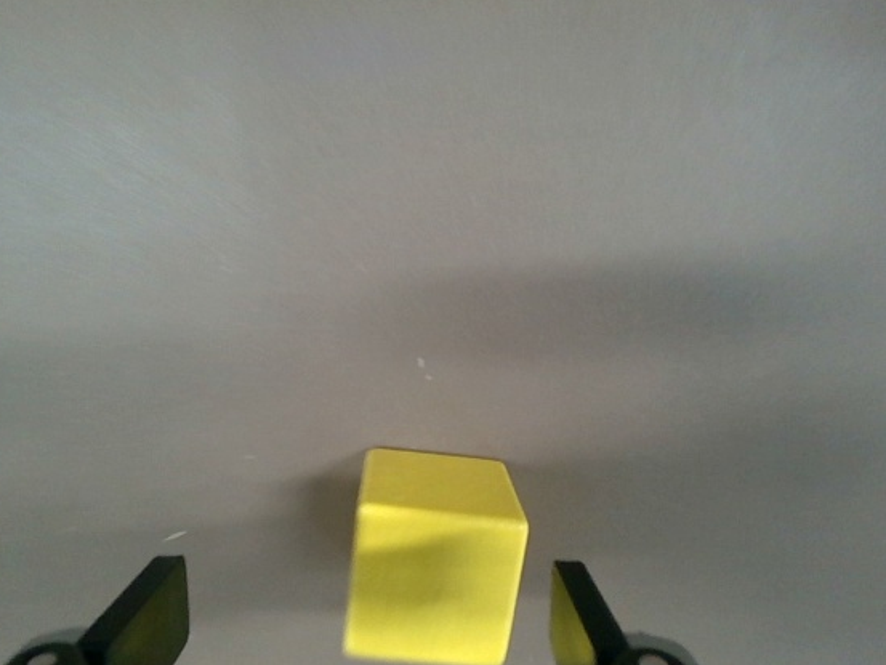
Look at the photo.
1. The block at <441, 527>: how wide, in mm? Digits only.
49
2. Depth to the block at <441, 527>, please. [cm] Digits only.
17.8
